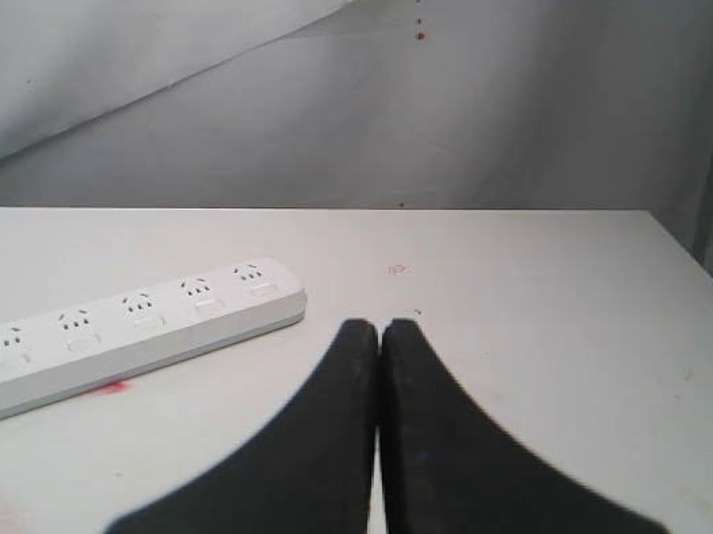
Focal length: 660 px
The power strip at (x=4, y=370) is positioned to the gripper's left.
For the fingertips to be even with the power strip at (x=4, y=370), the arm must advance 24.4 centimeters.
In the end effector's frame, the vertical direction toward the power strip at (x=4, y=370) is down.
